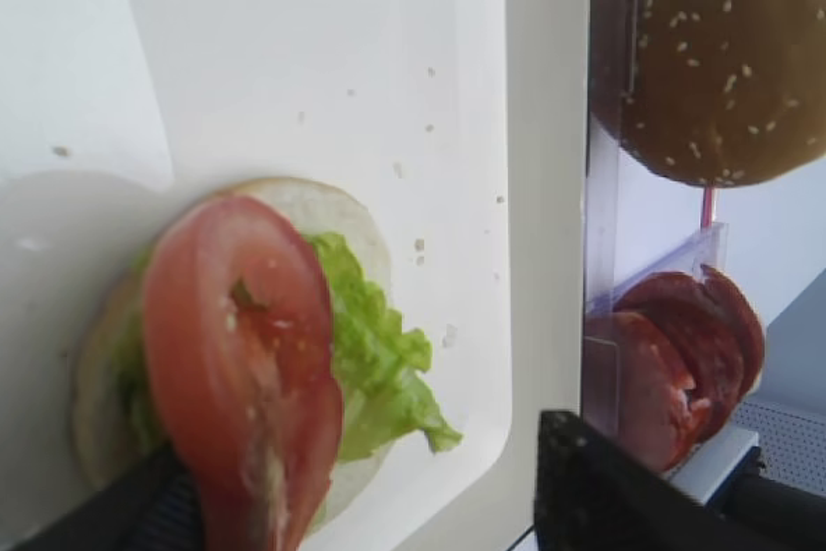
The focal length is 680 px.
1. Side of the tomato slice with respect to the end effector: left or right? Reply in plain English.
From what I can see, left.
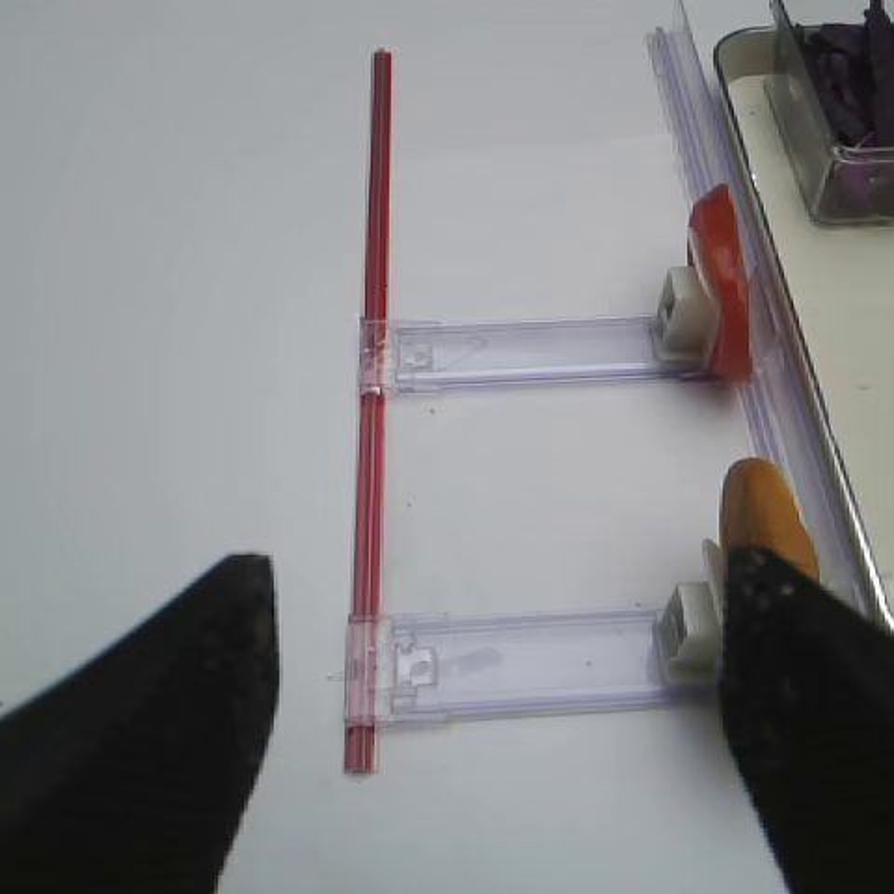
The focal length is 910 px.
2. Side of the tomato slice located at (717, 256) with respect to the end effector: left or right? Reply in plain English.
From what I can see, right.
